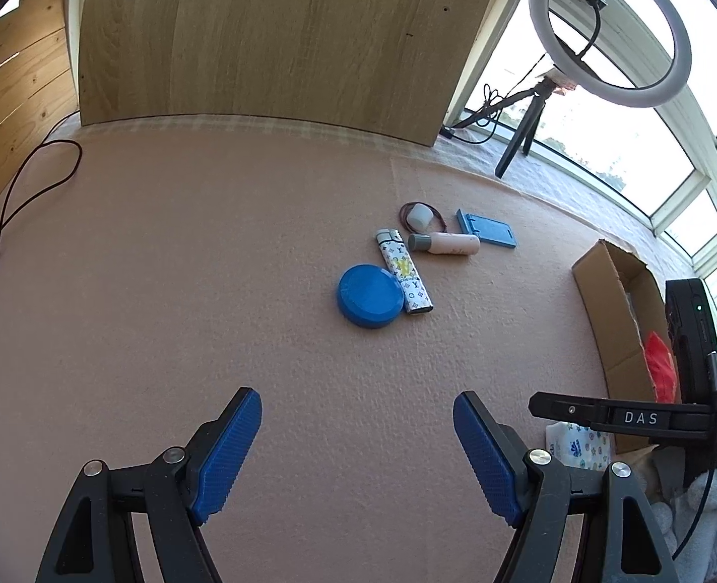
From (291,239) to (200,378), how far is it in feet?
0.434

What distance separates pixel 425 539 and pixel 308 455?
0.318 feet

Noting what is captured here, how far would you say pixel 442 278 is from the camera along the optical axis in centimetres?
26.8

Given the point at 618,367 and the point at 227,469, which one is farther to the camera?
the point at 618,367

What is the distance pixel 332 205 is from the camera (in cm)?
28.3

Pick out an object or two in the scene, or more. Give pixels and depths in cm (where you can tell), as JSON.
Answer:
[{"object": "pink tube", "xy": [444, 243], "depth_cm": 27.3}, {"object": "patterned lighter", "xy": [403, 277], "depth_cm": 24.5}, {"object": "blue round lid", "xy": [371, 296], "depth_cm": 22.3}, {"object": "blue phone stand", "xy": [485, 228], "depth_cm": 32.3}, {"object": "hair tie", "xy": [402, 216]}, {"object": "tripod", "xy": [530, 120], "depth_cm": 37.7}]

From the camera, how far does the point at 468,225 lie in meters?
0.319

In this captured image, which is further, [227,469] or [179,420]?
[179,420]

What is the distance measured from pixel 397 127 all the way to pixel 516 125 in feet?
1.088

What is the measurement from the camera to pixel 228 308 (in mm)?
204

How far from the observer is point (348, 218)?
0.279 meters

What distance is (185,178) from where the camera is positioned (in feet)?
0.858

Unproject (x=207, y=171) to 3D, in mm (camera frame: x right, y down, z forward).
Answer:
(-152, -123, 272)

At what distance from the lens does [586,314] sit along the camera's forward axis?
1.014 ft

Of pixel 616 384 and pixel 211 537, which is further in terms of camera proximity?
pixel 616 384

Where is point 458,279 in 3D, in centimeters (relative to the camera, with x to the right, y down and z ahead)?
(9.1, -1.2, 27.4)

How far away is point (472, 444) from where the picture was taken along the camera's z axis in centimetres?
8.9

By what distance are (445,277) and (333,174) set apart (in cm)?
15.7
